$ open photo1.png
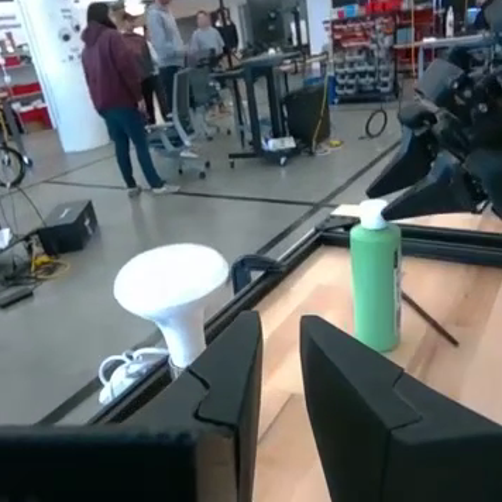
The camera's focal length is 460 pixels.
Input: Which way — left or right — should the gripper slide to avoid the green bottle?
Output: left
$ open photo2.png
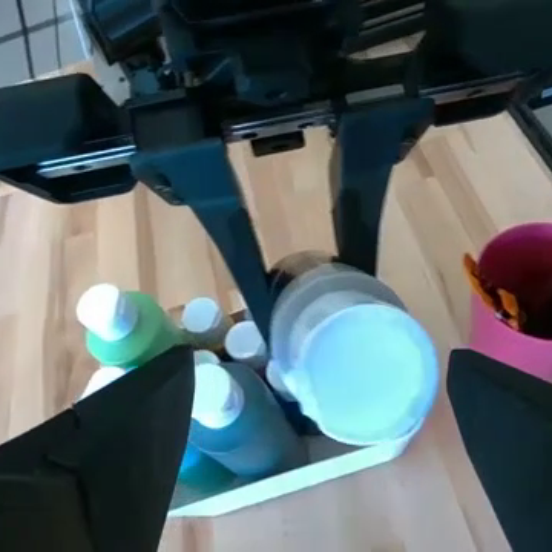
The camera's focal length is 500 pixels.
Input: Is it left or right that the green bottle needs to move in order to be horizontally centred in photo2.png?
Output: right
